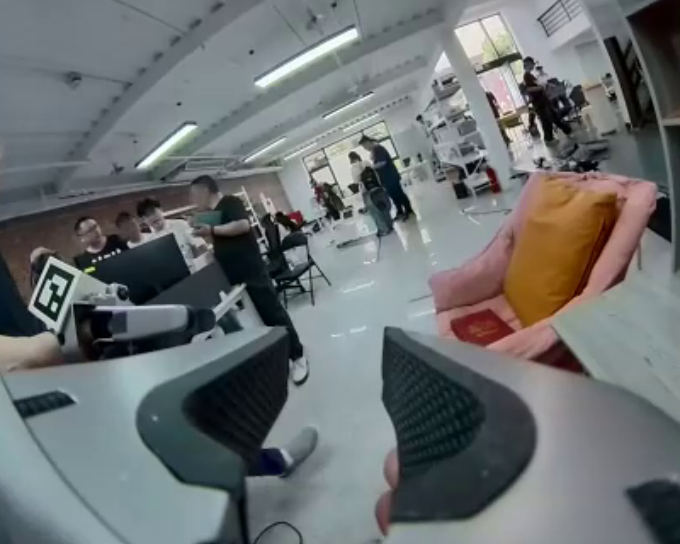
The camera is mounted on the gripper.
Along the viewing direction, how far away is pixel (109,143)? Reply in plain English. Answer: Close to 240 centimetres.
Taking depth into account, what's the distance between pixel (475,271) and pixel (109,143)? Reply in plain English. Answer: That's roughly 421 centimetres.
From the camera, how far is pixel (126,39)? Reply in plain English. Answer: 108 centimetres from the camera.
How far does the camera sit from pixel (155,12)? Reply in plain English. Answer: Pixel (155,12) sits about 98 centimetres away.
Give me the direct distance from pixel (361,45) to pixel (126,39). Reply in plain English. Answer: Roughly 297 centimetres.
